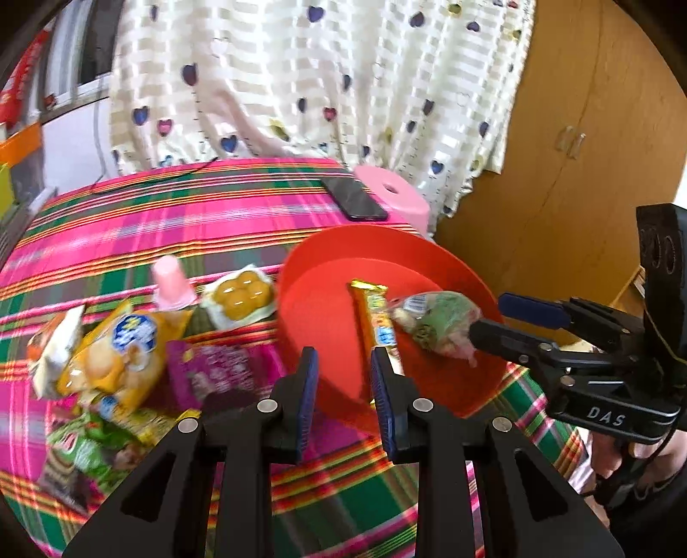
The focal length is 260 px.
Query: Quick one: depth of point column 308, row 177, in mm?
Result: about 504 mm
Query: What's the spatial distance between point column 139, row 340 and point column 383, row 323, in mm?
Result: about 191 mm
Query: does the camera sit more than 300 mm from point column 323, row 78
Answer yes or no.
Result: yes
